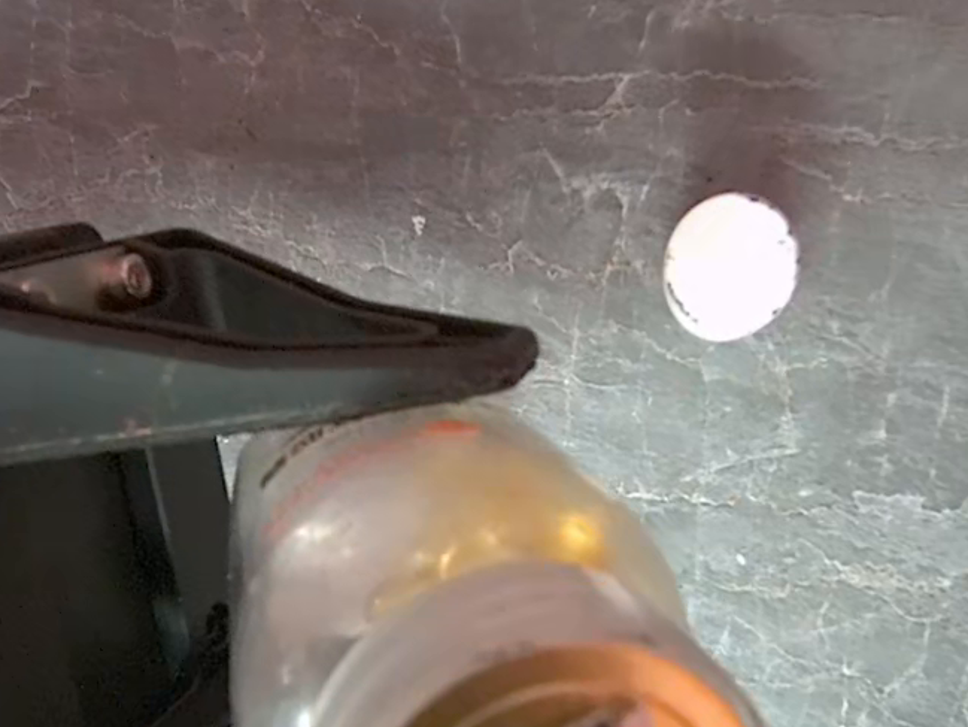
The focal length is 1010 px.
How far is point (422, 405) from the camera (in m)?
0.124
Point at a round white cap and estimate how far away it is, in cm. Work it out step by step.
Location: (731, 267)
Edges: (662, 267), (798, 267)
Apparent size = 798 - 662 = 136 px
True size ≈ 3.2 cm
Depth = focal length * true size / apparent size = 1010 * 3.2 / 136 = 23.8 cm
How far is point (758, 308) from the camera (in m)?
0.243
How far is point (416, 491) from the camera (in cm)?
10.2
